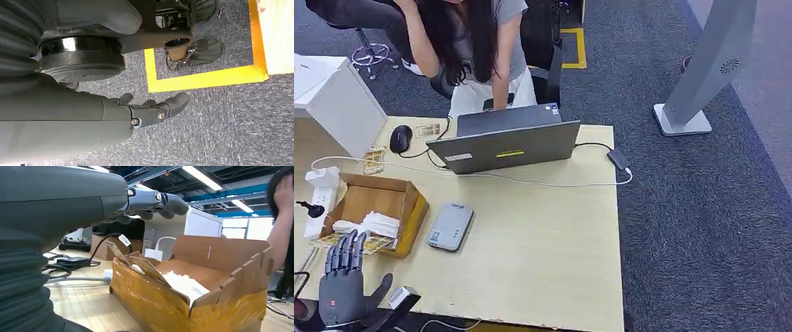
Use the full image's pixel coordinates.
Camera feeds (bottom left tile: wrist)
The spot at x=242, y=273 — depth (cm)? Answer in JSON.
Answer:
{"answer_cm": 16.2}
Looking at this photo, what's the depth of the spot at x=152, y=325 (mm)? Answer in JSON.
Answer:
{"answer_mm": 174}
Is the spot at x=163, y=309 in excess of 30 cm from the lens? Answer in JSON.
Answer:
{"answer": false}
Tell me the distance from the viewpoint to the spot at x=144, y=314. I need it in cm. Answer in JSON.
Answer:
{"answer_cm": 18.9}
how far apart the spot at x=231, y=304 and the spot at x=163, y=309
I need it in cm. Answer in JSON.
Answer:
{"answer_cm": 7.0}
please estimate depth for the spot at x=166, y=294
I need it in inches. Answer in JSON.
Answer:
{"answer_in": 6.1}
